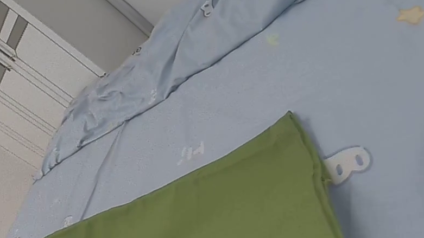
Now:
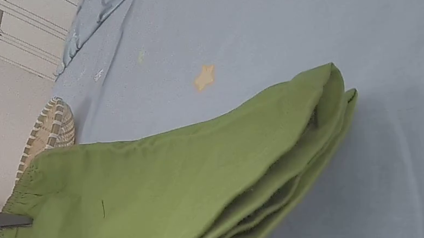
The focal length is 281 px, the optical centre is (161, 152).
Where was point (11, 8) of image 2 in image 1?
[2, 96]
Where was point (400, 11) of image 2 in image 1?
out of view
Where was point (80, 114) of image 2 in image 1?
out of view
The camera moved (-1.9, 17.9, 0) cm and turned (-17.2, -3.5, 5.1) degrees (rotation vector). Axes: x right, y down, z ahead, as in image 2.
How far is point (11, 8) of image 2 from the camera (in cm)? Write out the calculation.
Same point in image 1: (2, 96)
Lens distortion: too large to triangulate
Estimated depth ≈ 165.1 cm
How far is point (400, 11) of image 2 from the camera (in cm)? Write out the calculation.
Same point in image 1: out of view, so can't triangulate
Estimated depth ≈ 14.3 cm
